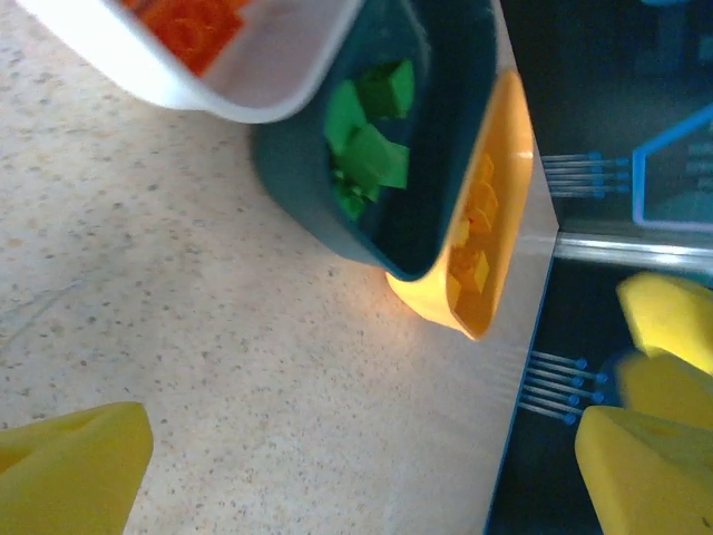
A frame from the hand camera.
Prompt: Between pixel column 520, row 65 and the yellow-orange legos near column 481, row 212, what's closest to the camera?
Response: The yellow-orange legos near column 481, row 212.

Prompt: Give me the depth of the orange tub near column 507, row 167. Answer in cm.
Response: Approx. 49.5 centimetres.

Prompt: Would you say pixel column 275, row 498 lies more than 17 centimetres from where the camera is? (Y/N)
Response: Y.

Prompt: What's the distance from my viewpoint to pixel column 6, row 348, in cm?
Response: Approx. 17.1 centimetres.

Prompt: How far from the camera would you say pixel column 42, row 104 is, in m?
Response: Approx. 0.171 metres.

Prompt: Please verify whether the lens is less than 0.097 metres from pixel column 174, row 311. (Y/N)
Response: N.

